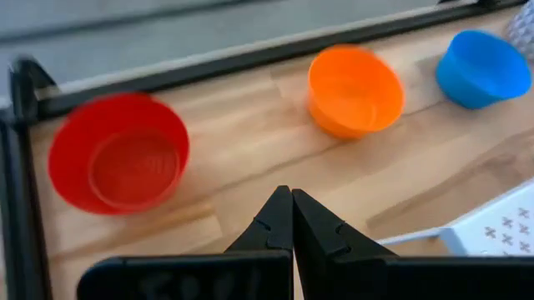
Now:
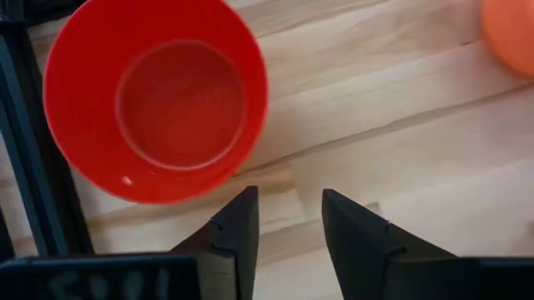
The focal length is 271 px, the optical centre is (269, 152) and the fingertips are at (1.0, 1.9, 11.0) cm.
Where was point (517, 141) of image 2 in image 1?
[345, 172]
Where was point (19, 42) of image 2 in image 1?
[24, 135]
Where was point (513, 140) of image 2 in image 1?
[343, 172]
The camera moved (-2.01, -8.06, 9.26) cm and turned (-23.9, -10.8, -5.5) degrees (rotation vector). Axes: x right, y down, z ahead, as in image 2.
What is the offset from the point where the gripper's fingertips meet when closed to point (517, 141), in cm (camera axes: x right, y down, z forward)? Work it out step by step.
Same point in image 1: (345, 172)
Lens distortion: small
Without the rotation = (345, 172) rotated by (23.9, 10.8, 5.5) degrees = (414, 63)
Disparity in x = 414 − 517 = -103 px
Pixels from centre = 414 − 269 = 145 px
Depth = (focal length × move right − pixels from centre × move ahead) ÷ disparity = (271 × (-2.01) − 145 × 9.26) ÷ (-103) = (-544.71 − 1342.7) ÷ (-103) = -1887.41 ÷ (-103) = 18.3 cm
Right of the camera ≈ 17.0 cm
Down from the camera ≈ -0.8 cm
From the fingertips = (right, down, depth) − fingertips = (17.0, -0.8, 18.3) − (1.0, 1.9, 11.0) = (16.0, -2.7, 7.3) cm
Between the fingers? no
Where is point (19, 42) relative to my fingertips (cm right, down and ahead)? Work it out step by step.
Same point in image 1: (24, 135)
Lens distortion: small
Without the rotation = (24, 135) rotated by (23.9, 10.8, 5.5) degrees = (88, 1)
Disparity in x = 88 − 19 = 69 px
Pixels from centre = 88 − 269 = -181 px
Depth = (focal length × move right − pixels from centre × move ahead) ÷ disparity = (271 × (-2.01) − (-181) × 9.26) ÷ 69 = (-544.71 − (-1676.06)) ÷ 69 = 1131.35 ÷ 69 = 16.4 cm
Right of the camera ≈ -15.3 cm
Down from the camera ≈ -6.8 cm
From the fingertips = (right, down, depth) − fingertips = (-15.3, -6.8, 16.4) − (1.0, 1.9, 11.0) = (-16.3, -8.7, 5.4) cm
Between the fingers? no
